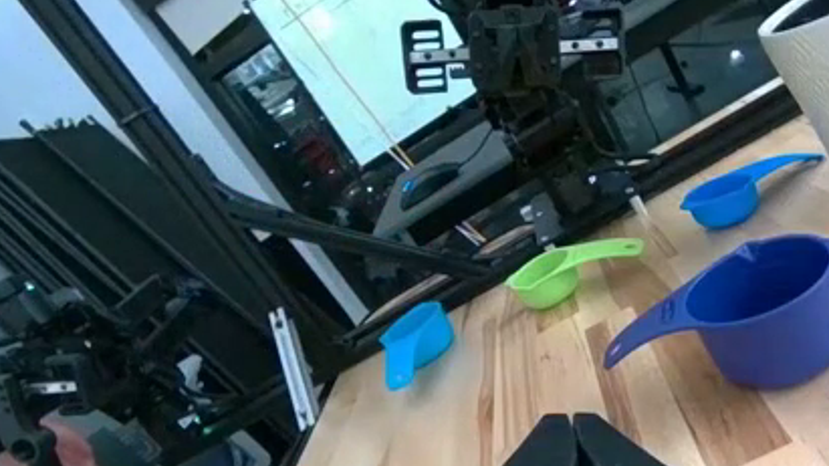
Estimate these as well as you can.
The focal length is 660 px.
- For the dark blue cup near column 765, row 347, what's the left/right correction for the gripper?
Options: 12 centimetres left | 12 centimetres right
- 12 centimetres right
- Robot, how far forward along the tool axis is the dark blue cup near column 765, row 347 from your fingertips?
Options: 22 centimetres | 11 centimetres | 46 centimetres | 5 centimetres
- 22 centimetres
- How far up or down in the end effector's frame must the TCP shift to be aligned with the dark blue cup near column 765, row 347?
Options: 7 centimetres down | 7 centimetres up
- 7 centimetres down
